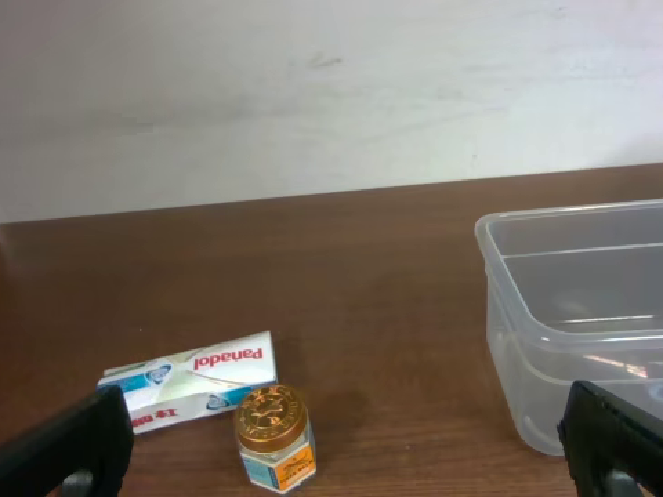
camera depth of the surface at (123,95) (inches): 23.0
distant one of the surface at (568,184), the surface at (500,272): surface at (568,184)
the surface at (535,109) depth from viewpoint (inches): 22.2
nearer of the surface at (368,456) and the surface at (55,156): surface at (368,456)
